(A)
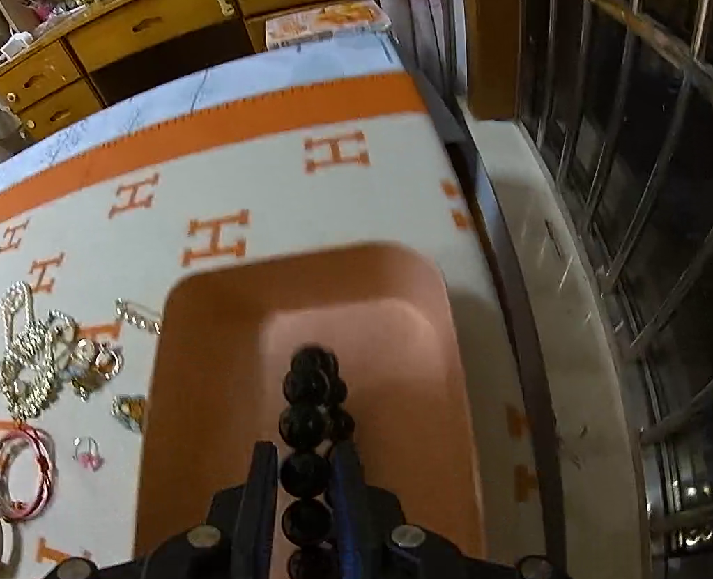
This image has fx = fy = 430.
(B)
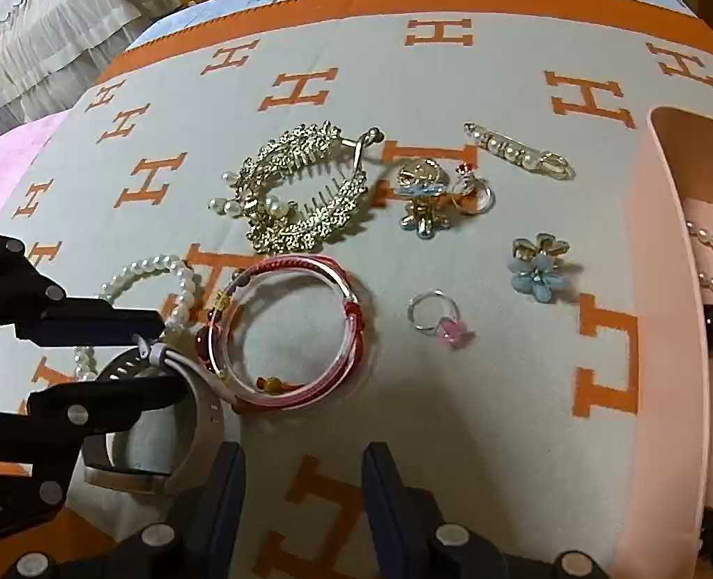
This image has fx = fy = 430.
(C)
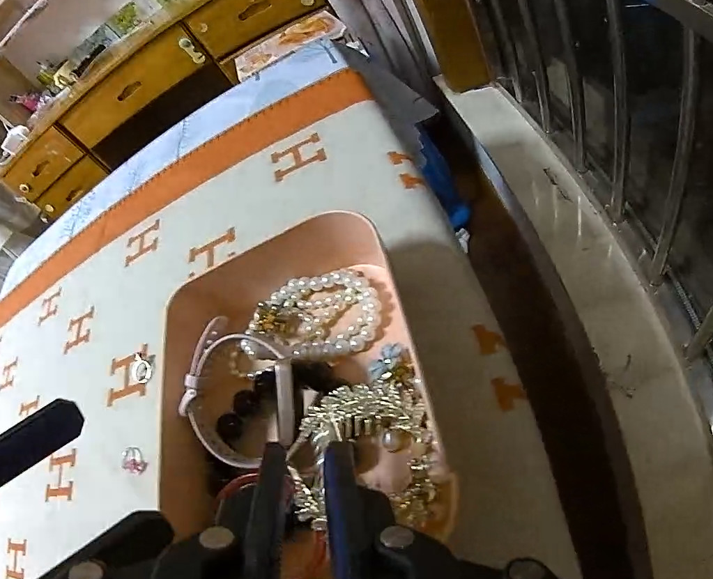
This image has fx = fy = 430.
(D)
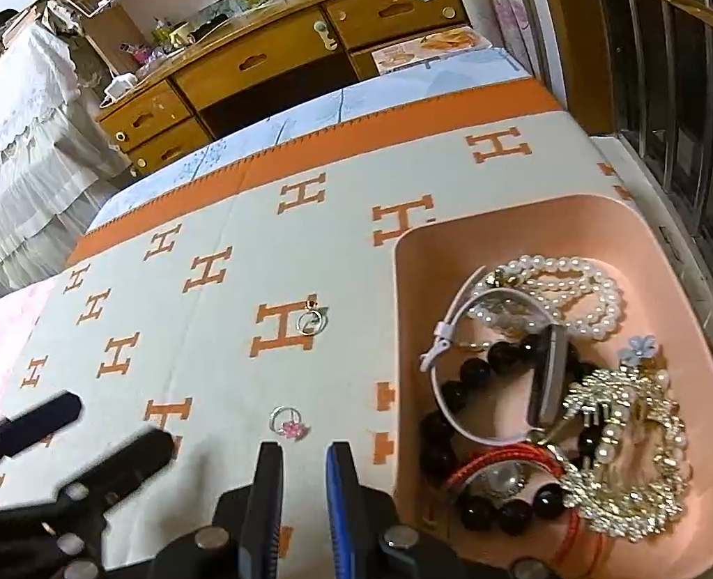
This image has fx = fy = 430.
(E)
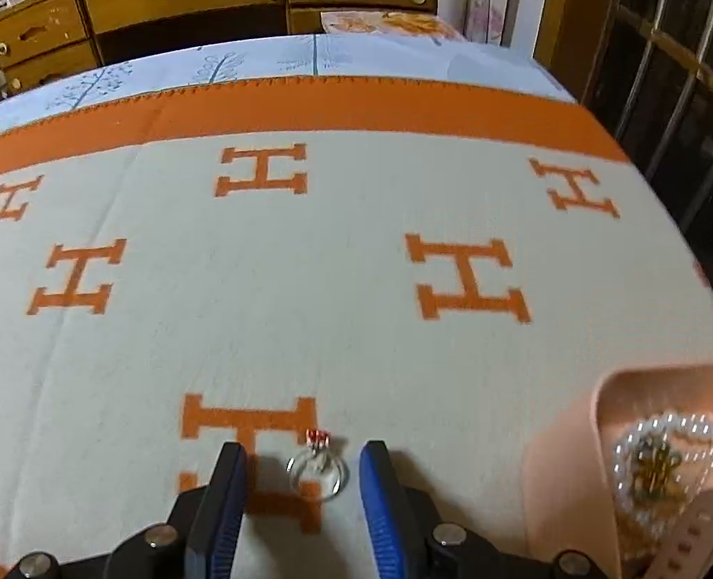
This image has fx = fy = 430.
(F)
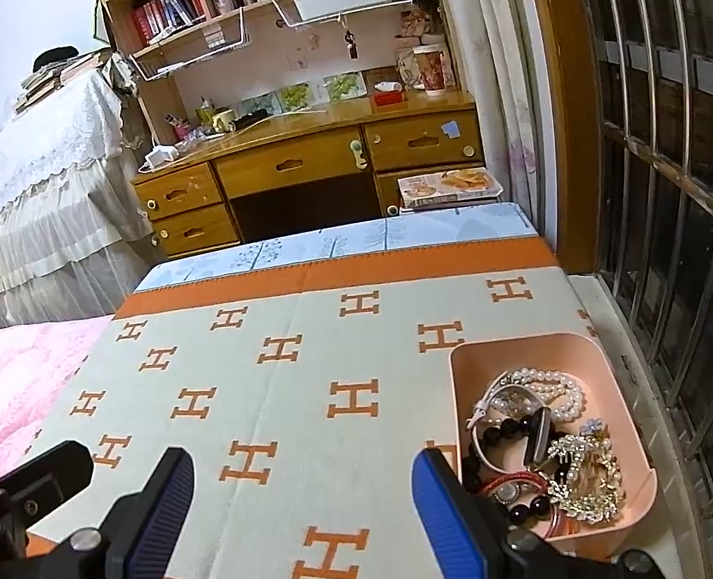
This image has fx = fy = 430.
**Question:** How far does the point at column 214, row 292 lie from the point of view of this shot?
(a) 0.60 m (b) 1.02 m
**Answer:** (a)

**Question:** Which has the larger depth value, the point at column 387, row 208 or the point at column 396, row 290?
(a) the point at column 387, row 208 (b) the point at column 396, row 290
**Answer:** (a)

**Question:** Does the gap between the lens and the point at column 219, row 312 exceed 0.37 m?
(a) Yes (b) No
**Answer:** (a)

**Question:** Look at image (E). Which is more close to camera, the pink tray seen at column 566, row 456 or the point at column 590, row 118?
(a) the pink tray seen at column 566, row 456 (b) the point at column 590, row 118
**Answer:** (a)

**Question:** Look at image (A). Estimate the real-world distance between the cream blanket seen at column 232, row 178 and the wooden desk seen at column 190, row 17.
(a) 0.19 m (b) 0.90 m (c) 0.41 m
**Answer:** (b)

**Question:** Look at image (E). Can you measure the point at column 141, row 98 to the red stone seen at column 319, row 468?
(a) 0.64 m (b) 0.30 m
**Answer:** (b)

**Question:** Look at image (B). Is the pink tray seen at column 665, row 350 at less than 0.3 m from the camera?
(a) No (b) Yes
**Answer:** (b)

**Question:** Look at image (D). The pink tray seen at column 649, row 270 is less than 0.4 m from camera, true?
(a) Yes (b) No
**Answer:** (a)

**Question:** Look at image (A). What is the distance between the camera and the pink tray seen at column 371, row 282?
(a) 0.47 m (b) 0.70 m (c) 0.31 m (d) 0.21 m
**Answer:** (d)

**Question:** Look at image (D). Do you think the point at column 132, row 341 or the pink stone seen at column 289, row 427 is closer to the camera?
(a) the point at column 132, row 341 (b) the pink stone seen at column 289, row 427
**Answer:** (b)

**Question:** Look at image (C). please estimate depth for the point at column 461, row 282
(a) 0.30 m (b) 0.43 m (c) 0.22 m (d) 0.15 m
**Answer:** (c)

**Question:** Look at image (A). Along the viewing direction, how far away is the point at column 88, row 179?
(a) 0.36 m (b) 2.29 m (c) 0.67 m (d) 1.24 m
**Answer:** (a)

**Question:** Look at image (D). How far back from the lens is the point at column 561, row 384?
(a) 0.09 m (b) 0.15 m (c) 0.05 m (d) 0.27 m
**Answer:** (b)

